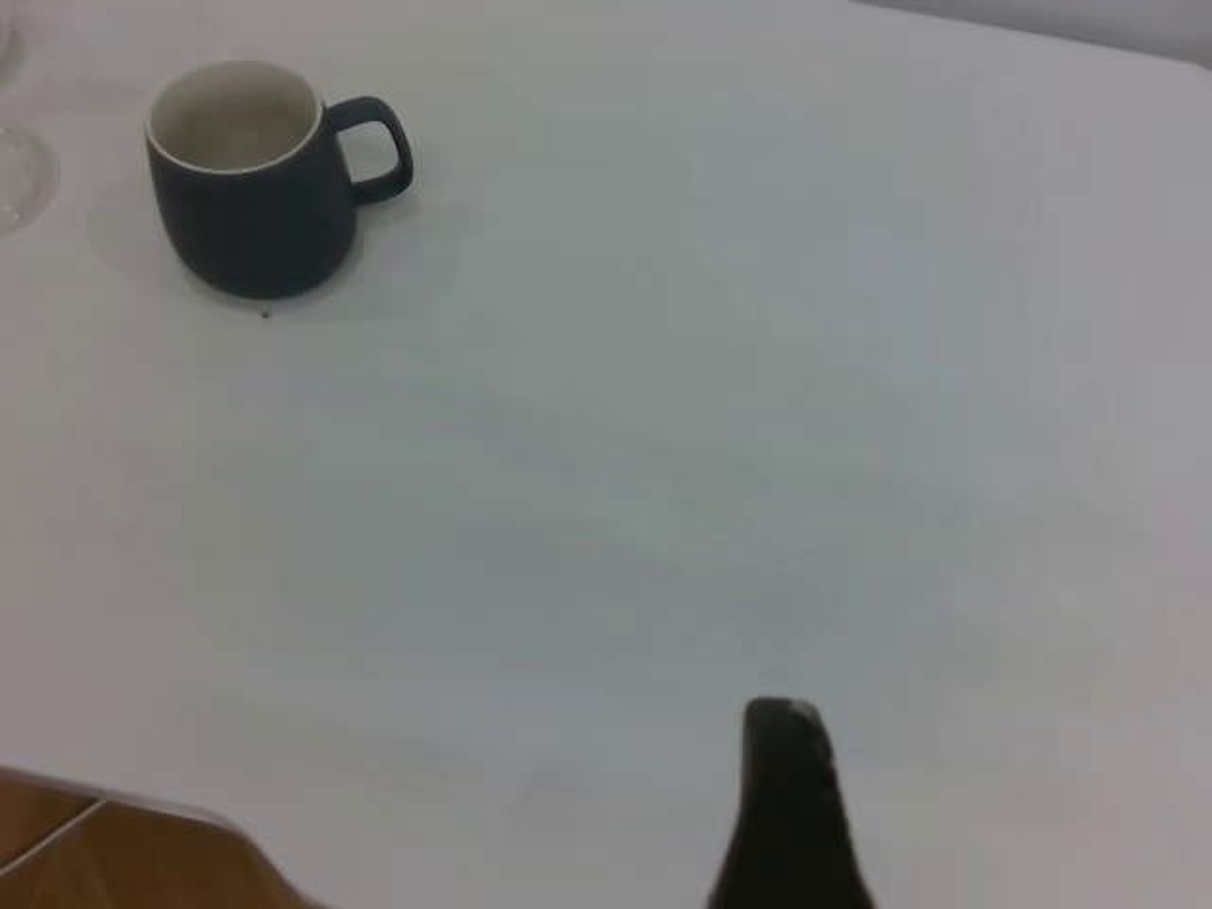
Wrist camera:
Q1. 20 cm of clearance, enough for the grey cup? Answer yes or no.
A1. yes

